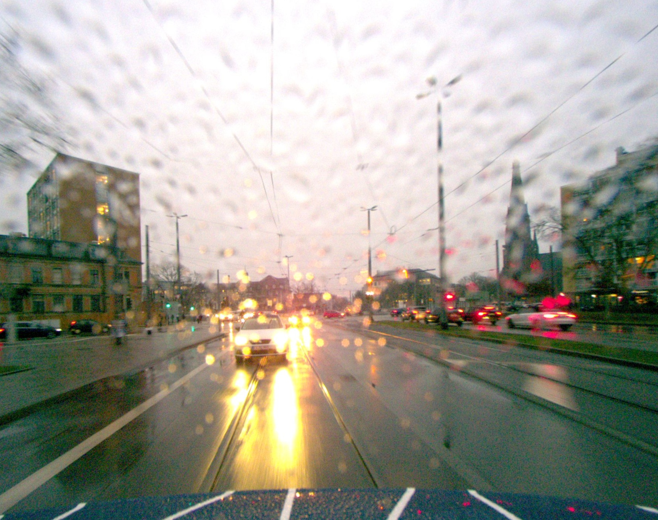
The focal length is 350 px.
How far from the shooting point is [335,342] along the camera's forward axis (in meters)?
17.1

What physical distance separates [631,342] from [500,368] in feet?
31.5

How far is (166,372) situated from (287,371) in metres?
3.61

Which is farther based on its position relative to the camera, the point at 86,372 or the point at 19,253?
the point at 19,253

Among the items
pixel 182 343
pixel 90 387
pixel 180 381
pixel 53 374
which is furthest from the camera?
pixel 182 343

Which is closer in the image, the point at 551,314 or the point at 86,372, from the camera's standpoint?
the point at 86,372

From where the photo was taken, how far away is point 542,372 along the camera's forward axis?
27.7 feet

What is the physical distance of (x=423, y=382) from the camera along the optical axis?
7.61m

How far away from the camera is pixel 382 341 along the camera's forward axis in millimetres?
16103

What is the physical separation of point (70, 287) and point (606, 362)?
2501 inches

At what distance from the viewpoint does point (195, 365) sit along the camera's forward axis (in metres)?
10.6

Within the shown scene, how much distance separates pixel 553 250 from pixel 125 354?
65647mm

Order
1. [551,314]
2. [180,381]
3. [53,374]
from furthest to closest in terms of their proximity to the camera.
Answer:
[551,314] > [53,374] > [180,381]

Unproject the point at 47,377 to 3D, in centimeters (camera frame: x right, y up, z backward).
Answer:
(-773, -317, -849)

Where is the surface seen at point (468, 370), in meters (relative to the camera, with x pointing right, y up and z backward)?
(3.41, -2.77, -8.82)

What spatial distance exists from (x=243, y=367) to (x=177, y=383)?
2492mm

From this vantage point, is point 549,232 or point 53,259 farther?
point 549,232

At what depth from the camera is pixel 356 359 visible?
36.8 ft

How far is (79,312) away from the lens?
51.6 m

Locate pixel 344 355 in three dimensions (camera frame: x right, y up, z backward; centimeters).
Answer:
(48, -338, -1217)

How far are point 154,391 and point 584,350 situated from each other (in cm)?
1267

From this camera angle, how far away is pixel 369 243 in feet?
146

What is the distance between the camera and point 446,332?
2040 centimetres
